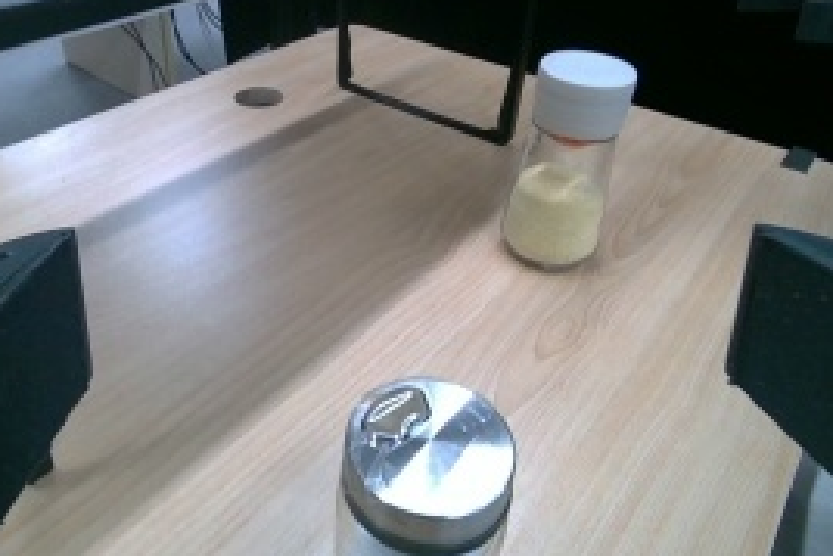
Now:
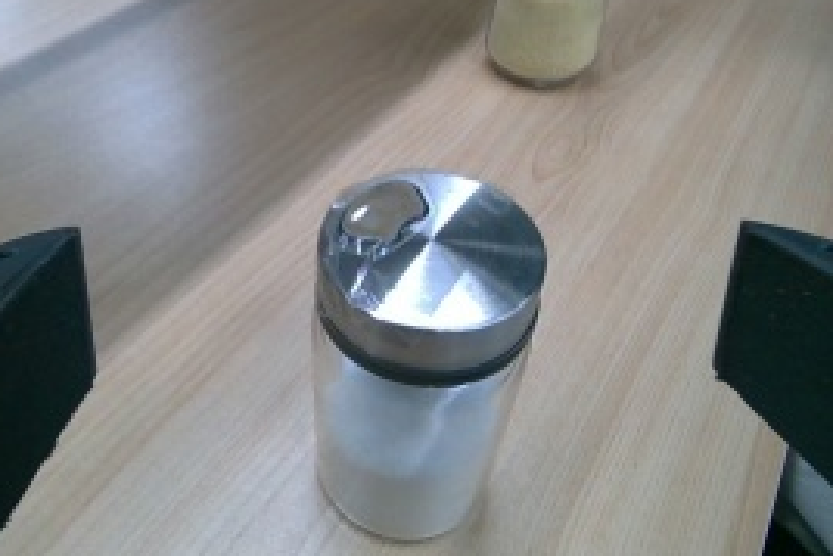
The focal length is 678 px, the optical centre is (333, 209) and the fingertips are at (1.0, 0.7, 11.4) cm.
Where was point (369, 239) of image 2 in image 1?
[383, 435]
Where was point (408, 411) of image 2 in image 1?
out of view
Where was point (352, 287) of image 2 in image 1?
[368, 474]
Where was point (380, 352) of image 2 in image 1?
[387, 526]
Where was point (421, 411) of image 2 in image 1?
out of view
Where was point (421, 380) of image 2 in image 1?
[417, 551]
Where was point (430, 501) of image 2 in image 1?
out of view
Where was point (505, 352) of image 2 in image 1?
[483, 532]
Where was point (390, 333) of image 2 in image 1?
[393, 514]
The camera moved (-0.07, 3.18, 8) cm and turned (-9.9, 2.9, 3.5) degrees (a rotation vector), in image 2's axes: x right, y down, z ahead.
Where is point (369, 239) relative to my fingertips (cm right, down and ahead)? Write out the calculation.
Match in image 1: (383, 435)
Lens distortion: small
Without the rotation = (383, 435) rotated by (9.9, -2.9, -3.5) degrees = (357, 308)
Parallax in y = 308 - 239 = 69 px
Pixels from centre = 308 - 209 = 99 px
Depth = (focal length × move down - pixels from centre × move ahead) / parallax = (678 × 3.18 - 99 × 8) / 69 = (2156.04 - 792) / 69 = 1364.04 / 69 = 19.8 cm
Right of the camera = (x - centre x) × depth / focal length = (369 - 333) × 19.8 / 678 = 1.1 cm
Down from the camera = (y - centre y) × depth / focal length = (239 - 209) × 19.8 / 678 = 0.9 cm
From the fingertips = (right, down, depth) - fingertips = (1.1, 0.9, 19.8) - (1.0, 0.7, 11.4) = (0.1, 0.2, 8.4) cm
Between the fingers? no
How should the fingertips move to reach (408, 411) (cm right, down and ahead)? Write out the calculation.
Match in image 1: out of view, so can't triangulate
Depth ≈ 20.8 cm
Right of the camera = (x - centre x) × depth / focal length = (408 - 333) × 20.8 / 678 = 2.3 cm
Down from the camera = (y - centre y) × depth / focal length = (411 - 209) × 20.8 / 678 = 6.2 cm
From the fingertips = (right, down, depth) - fingertips = (2.3, 6.2, 20.8) - (1.0, 0.7, 11.4) = (1.3, 5.5, 9.4) cm
Between the fingers? no
